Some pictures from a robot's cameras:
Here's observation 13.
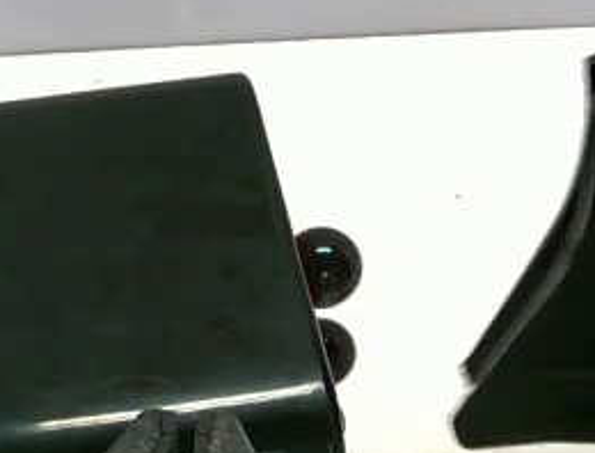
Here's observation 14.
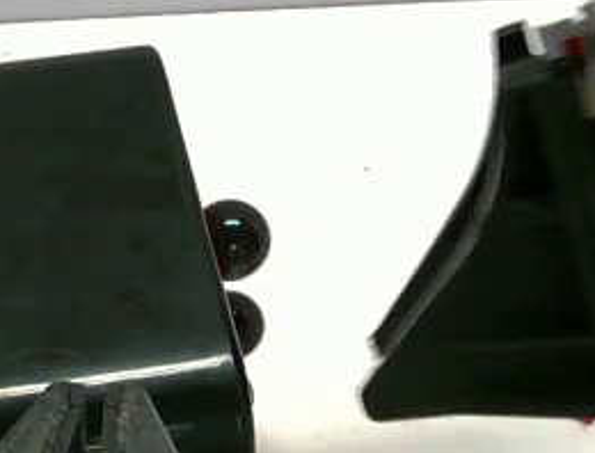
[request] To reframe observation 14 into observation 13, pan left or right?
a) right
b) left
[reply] b
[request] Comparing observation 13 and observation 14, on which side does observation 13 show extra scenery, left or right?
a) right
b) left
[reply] b
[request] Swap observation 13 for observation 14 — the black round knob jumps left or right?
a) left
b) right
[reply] a
